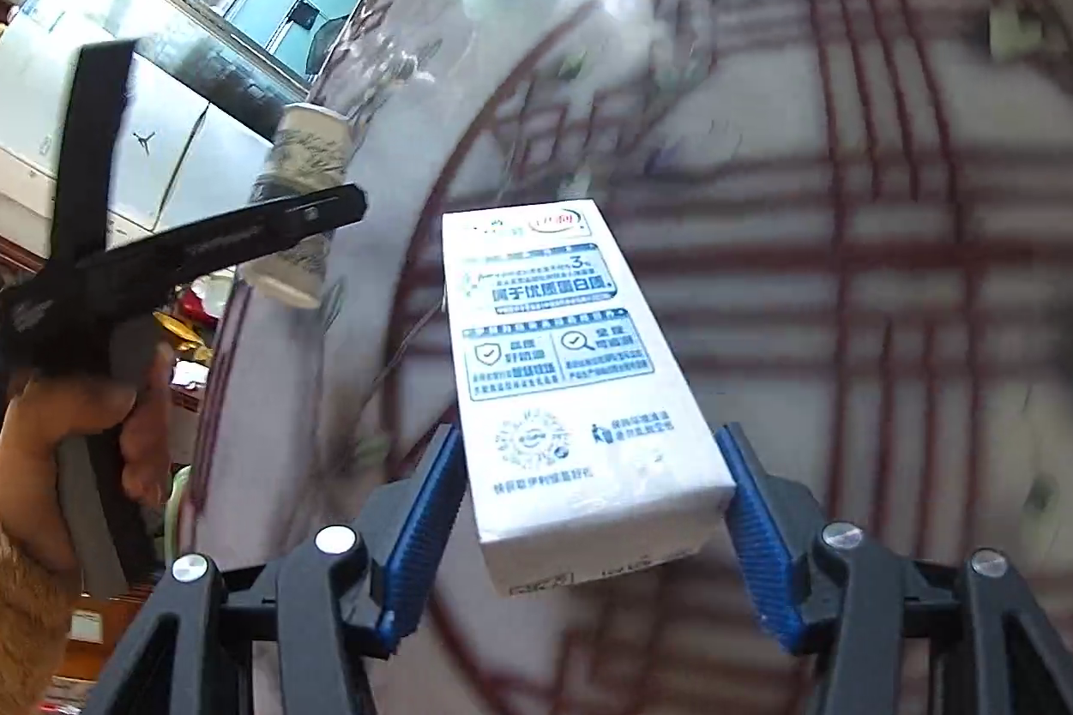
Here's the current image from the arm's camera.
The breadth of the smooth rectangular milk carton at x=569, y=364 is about 5 centimeters.
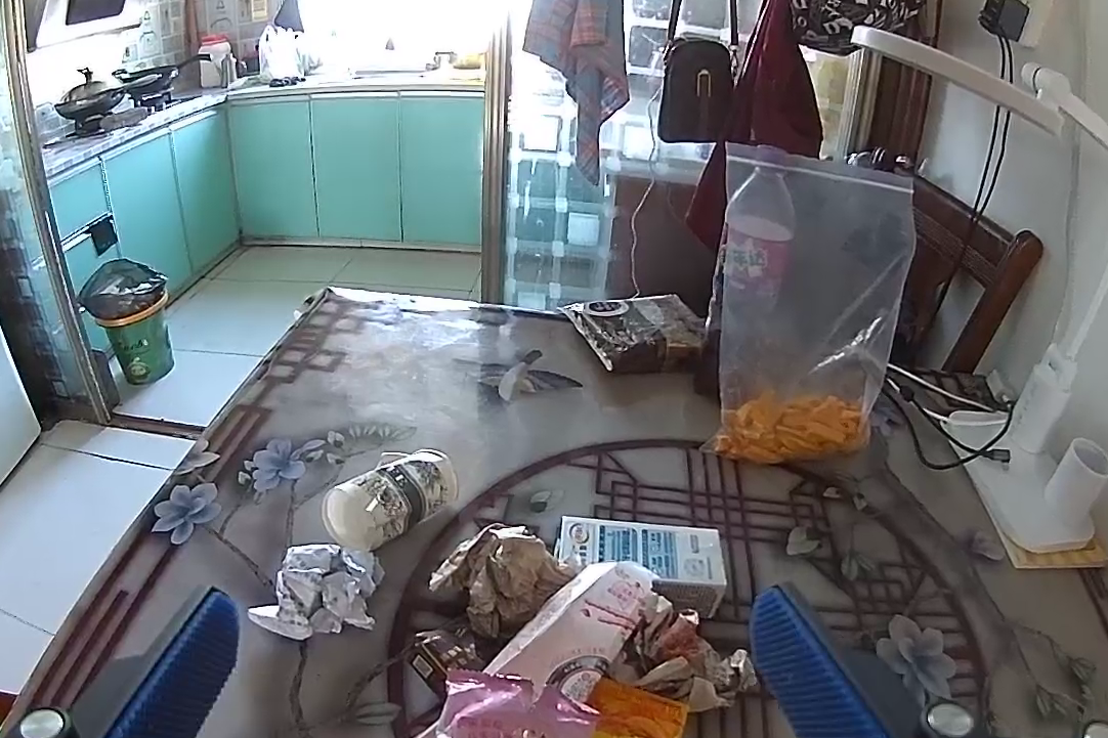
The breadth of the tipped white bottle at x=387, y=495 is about 5 centimeters.
